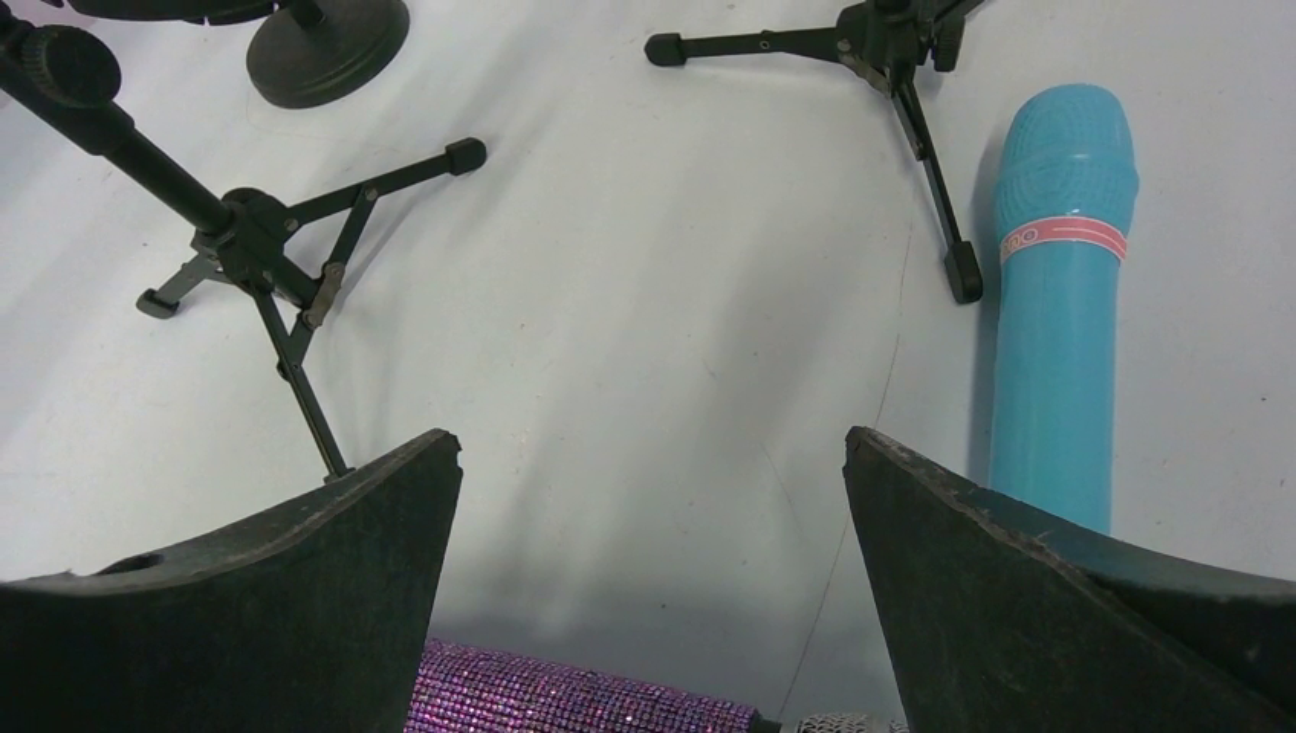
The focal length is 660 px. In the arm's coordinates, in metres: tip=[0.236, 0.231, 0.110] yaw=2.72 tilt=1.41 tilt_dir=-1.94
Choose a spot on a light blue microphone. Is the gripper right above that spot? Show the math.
Light blue microphone: at (1069, 176)
Where the gripper would land: (725, 550)
Offset right in the picture ~ 0.130 m
Offset up in the picture ~ 0.108 m
Picture right, in the arm's axes = (cos(yaw), sin(yaw)) = (cos(2.72), sin(2.72)) = (-0.912, 0.409)
Picture up, in the arm's axes = (-sin(yaw), cos(yaw)) = (-0.409, -0.912)
Move = offset right * picture right + offset up * picture up = 0.130 * (-0.912, 0.409) + 0.108 * (-0.409, -0.912) = (-0.163, -0.045) m
New position = tip + move = (0.236, 0.231) + (-0.163, -0.045) = (0.073, 0.186) m
Distance to move = sqrt((-0.163)**2 + (-0.045)**2) = 0.169 m
Lined up (within 0.02 m)? 0.169 >= 0.02, so no
